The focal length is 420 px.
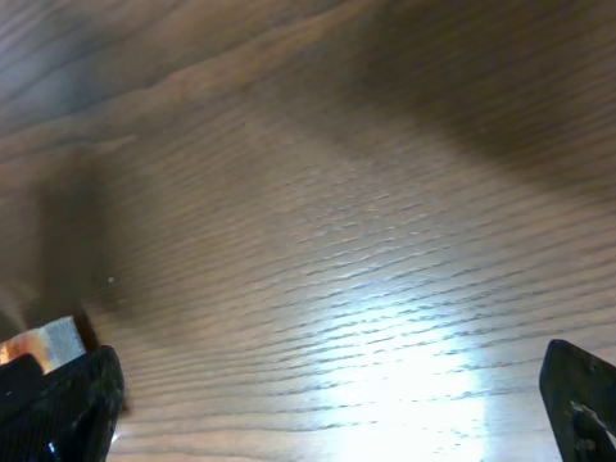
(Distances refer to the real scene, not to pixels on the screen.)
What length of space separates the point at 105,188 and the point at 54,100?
0.057m

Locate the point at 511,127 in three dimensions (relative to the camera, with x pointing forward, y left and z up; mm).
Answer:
(155, -78, 39)

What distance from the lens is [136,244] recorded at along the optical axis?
8.87 inches

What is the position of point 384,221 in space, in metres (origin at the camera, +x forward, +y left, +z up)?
(0.177, -0.033, 0.004)

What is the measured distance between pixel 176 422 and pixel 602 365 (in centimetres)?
22.0

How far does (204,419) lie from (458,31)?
0.730 feet

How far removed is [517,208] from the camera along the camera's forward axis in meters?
0.159

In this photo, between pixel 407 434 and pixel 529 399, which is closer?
pixel 529 399

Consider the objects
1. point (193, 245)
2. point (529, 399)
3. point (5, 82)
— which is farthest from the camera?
point (5, 82)

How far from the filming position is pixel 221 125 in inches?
7.79

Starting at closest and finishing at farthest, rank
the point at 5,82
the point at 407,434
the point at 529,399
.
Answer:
the point at 529,399 → the point at 407,434 → the point at 5,82

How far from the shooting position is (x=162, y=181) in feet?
0.702

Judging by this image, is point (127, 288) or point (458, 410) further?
point (127, 288)

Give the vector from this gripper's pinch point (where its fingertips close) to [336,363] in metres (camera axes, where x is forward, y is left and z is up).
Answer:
(0.100, -0.010, -0.028)

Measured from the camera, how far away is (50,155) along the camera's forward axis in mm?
238

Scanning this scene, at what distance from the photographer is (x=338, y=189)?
0.183 m

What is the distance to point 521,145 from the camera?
0.508 feet

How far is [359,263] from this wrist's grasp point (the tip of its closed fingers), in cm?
9.3

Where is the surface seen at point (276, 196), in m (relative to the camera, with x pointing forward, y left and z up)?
(0.193, 0.014, 0.016)

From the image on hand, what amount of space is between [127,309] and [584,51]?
24.3cm

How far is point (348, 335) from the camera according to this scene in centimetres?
19.1

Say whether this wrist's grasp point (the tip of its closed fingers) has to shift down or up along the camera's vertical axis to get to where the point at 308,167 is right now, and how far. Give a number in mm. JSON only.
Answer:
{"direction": "up", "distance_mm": 63}

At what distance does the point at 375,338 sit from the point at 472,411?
0.168 feet

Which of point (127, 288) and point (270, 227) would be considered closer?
point (270, 227)

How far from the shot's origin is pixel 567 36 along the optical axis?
145mm

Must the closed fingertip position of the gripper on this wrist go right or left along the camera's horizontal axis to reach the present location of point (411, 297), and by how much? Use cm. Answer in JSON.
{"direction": "right", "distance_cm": 4.1}
